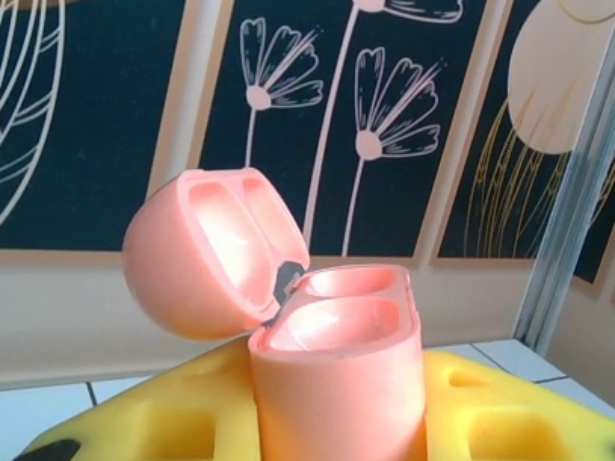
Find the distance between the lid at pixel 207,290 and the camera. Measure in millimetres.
74 mm.
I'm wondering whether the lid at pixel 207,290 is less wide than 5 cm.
Yep.
